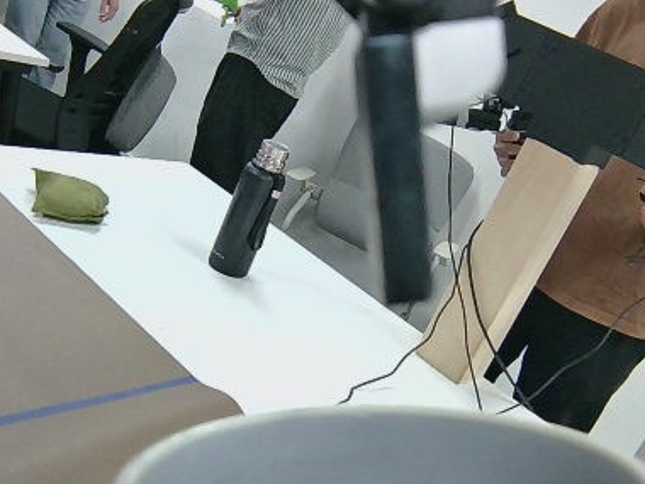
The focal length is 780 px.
Between the spot at column 267, row 248 and the spot at column 284, row 386, what's closest to the camera?
Answer: the spot at column 284, row 386
In the actual world, the spot at column 620, row 109 is how far from the spot at column 416, row 58? Use cm. No need to be exact. Say it as you would aloud.
Answer: one hundred three centimetres
How far does the spot at column 620, row 109 lie from the point of view of this shot? Use cm. No need to be exact. Say it as you would aloud.
Answer: one hundred eleven centimetres
Check the photo: how much farther is the spot at column 627, row 242 than the spot at column 274, row 438? Use cm. No need to be exact. Say it as you would aloud.
Answer: one hundred thirty-four centimetres
Tell me the distance between the camera and the spot at column 416, row 58. Use cm. No need to be exact. Say it as you would aloud.
Answer: seventeen centimetres
What's the range from the camera to the spot at column 77, row 309? Use cm. No need to be exact. Say it as you would aloud.
Answer: eighty centimetres
